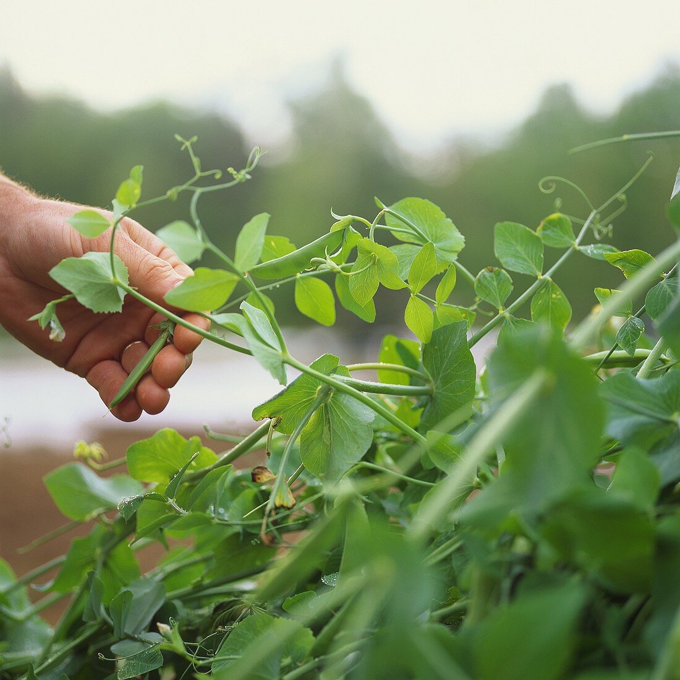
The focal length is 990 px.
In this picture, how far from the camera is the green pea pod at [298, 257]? It's roughly 64.0 cm from the lens.
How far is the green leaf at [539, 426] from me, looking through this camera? Roughly 42.0 cm from the viewpoint.
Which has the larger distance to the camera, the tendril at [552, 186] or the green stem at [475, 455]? The farther one is the tendril.
